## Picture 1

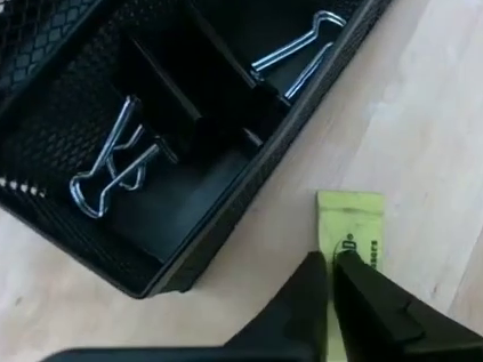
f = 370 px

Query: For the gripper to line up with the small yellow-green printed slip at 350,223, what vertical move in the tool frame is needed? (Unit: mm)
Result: up by 16
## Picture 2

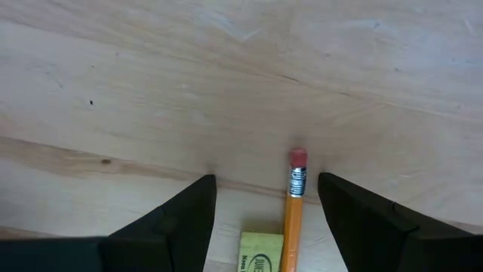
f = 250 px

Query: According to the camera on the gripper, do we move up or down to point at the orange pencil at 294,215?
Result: down
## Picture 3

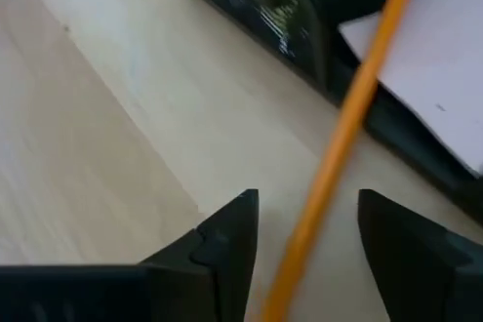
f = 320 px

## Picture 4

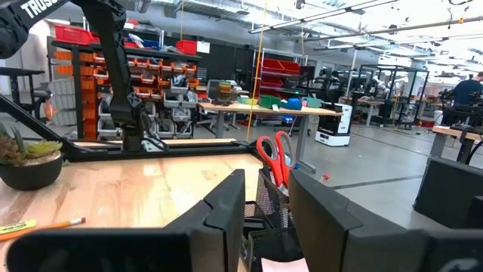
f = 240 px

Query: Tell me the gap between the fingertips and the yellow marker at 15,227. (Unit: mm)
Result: 445
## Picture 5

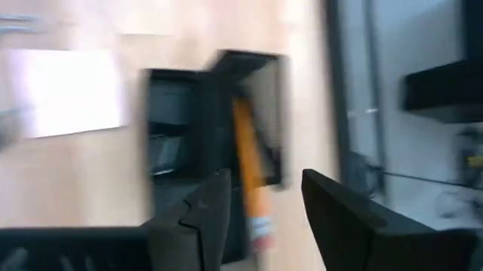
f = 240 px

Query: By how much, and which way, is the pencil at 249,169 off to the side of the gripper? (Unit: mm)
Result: left by 6
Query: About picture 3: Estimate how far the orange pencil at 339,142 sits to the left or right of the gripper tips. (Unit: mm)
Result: right by 11
